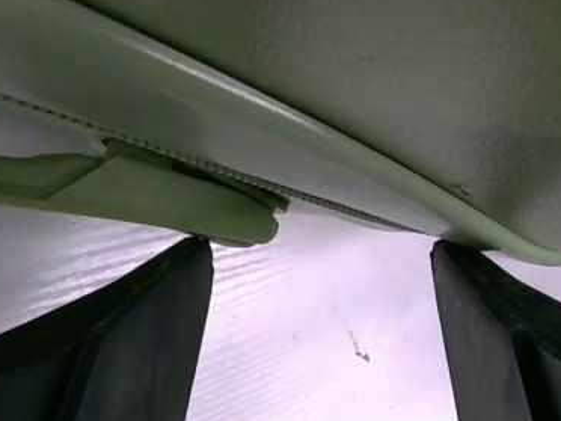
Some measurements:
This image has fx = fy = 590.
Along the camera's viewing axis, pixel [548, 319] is nine centimetres out.
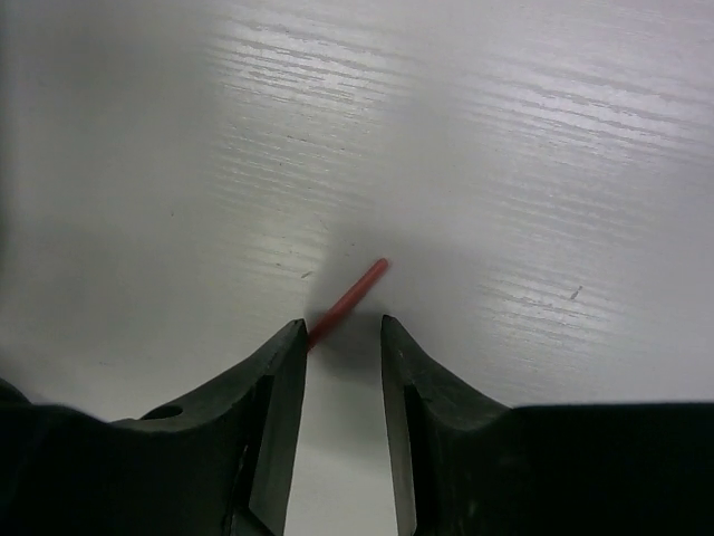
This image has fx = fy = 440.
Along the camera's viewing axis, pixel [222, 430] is six centimetres out.
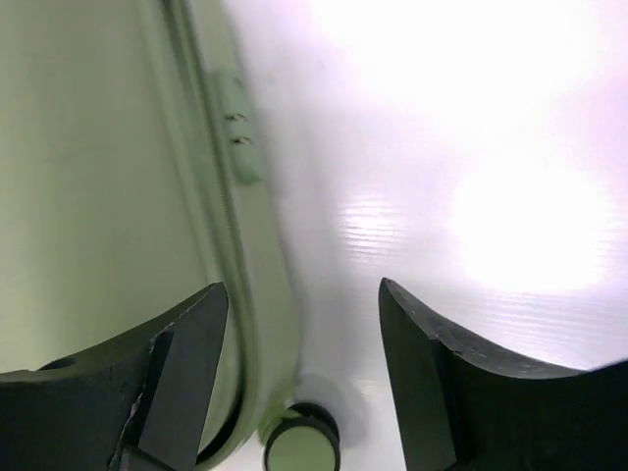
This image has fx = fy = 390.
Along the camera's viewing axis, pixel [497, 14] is twenty-eight centimetres out.
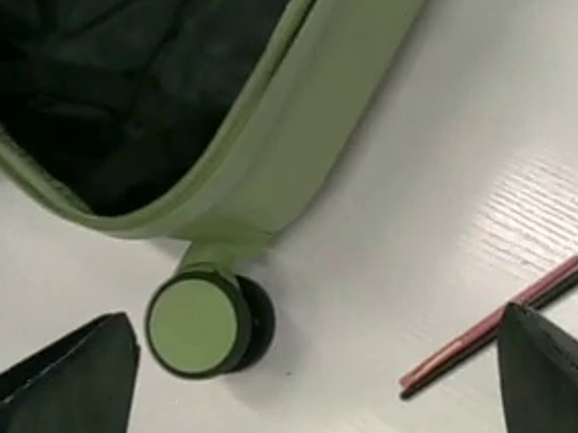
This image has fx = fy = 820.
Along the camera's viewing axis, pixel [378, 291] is forty-one centimetres out.
